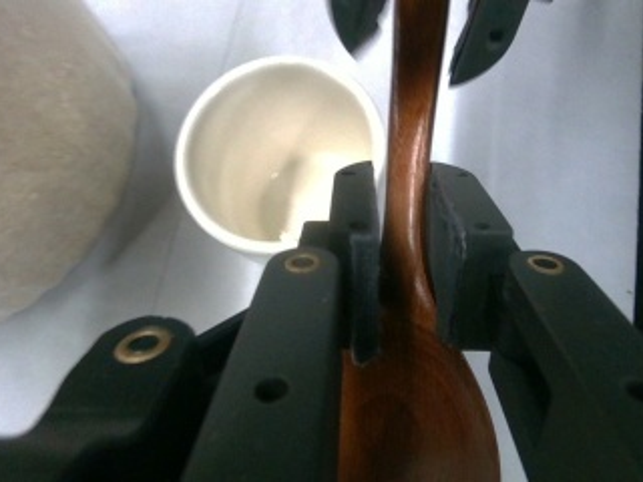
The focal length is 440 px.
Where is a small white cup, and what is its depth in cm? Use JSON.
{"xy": [282, 125], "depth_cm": 16.5}
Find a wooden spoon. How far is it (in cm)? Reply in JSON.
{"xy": [418, 398], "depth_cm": 9.8}
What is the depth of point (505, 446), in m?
0.169
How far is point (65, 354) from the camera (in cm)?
18.9
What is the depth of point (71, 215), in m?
0.158
